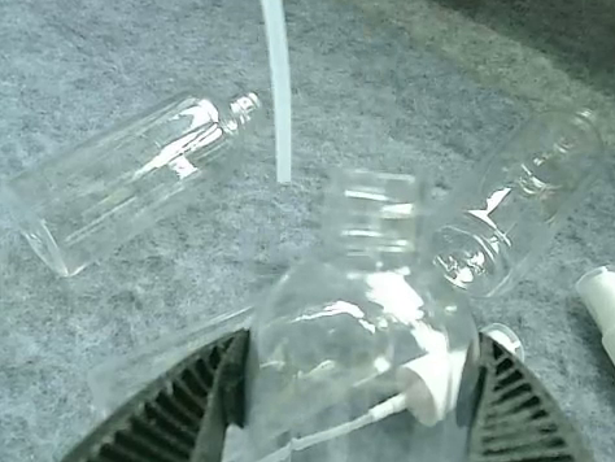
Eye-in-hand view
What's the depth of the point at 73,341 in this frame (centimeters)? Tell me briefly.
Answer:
The point at 73,341 sits about 20.7 cm away.
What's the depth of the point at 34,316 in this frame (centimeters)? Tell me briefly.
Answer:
The point at 34,316 sits about 21.2 cm away.
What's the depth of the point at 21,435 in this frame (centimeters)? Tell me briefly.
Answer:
The point at 21,435 sits about 18.4 cm away.
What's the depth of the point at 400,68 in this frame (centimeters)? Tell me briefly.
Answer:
The point at 400,68 sits about 32.7 cm away.
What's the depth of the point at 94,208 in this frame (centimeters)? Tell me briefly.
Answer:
The point at 94,208 sits about 24.7 cm away.
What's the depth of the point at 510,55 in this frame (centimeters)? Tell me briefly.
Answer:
The point at 510,55 sits about 34.3 cm away.
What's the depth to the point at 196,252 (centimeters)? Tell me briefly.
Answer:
Maybe 23.6 cm.
